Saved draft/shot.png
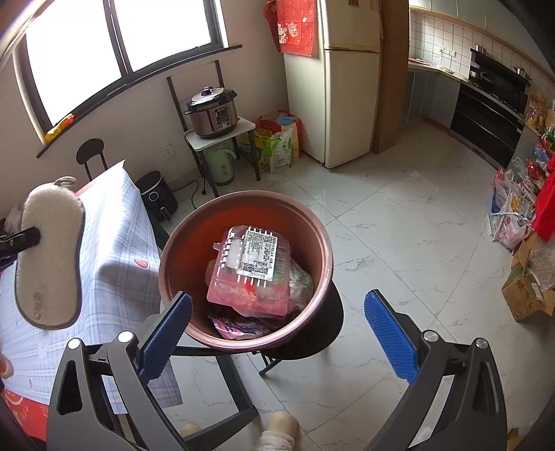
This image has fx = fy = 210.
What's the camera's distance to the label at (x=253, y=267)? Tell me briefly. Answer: Depth: 29.2 cm.
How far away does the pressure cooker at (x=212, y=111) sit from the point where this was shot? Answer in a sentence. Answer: The camera is 95.4 cm from the pressure cooker at (x=212, y=111).
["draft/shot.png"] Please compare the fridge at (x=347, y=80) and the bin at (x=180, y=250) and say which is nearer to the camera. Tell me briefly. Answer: The bin.
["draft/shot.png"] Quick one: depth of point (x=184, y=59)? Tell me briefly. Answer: Close to 98.6 cm.
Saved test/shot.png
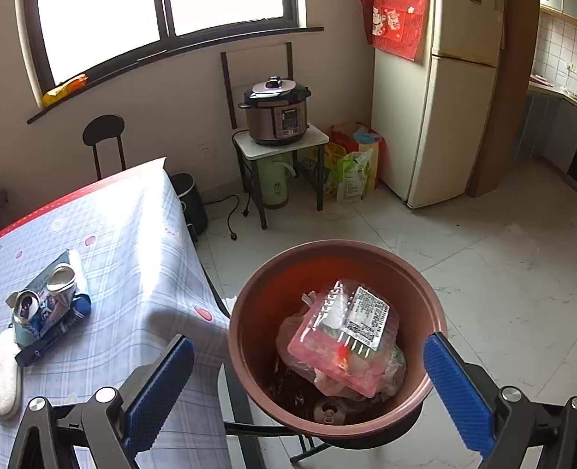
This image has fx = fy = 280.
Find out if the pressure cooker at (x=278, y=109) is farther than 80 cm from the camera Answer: yes
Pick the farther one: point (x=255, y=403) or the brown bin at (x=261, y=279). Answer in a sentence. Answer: The brown bin at (x=261, y=279) is further away.
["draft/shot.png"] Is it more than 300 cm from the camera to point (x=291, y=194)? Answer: no
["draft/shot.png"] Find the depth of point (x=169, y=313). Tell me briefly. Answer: Somewhere near 8.5 cm.
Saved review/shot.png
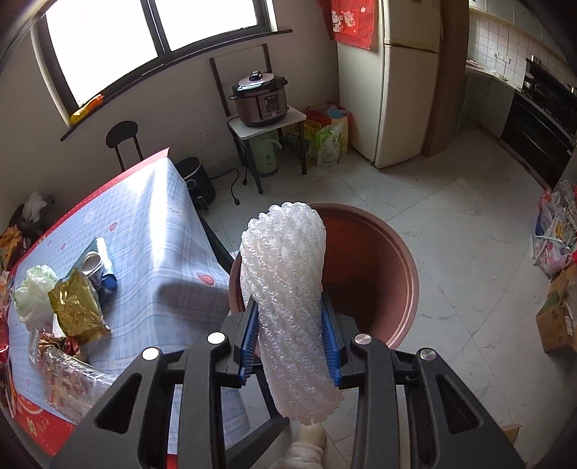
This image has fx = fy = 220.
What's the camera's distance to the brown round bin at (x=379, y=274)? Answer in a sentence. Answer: It's roughly 34.1 cm from the lens.
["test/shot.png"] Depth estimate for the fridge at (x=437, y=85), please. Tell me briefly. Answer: 96.8 cm.
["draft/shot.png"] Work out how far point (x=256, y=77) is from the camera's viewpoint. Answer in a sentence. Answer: The camera is 125.9 cm from point (x=256, y=77).
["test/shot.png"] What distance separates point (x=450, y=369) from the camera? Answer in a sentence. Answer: It's about 7.8 cm away.
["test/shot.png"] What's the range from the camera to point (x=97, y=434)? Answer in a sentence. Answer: The depth is 4.6 cm.
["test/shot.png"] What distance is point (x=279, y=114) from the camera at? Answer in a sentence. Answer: The depth is 107.5 cm.
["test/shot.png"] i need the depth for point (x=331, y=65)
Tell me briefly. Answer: Roughly 136.5 cm.
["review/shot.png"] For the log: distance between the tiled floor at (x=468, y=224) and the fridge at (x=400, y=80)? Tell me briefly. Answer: About 94.4 cm.
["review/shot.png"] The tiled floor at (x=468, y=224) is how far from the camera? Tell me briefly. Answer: Estimated at 103.5 cm.
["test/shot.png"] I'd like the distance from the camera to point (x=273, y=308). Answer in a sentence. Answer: Its depth is about 38.3 cm.
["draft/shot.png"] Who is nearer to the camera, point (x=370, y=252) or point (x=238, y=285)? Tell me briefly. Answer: Looks like point (x=238, y=285).
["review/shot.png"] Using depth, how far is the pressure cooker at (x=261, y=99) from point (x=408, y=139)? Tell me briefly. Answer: About 97.9 cm.
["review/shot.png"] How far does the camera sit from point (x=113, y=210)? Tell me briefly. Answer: Maybe 39.8 cm.
